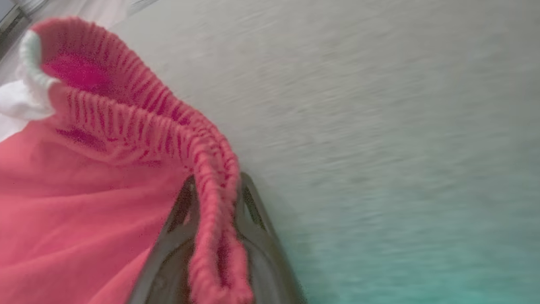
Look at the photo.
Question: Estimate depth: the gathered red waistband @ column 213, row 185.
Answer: 8.8 centimetres

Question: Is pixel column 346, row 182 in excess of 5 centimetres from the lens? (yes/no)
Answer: yes

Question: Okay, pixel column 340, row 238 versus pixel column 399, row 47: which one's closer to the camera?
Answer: pixel column 340, row 238

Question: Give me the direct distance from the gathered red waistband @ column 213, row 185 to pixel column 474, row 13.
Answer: 11.1 centimetres

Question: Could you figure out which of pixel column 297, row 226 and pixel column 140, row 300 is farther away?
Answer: pixel column 297, row 226

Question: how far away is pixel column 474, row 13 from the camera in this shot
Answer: 12.6 centimetres

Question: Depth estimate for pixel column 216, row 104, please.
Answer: 14.3 centimetres

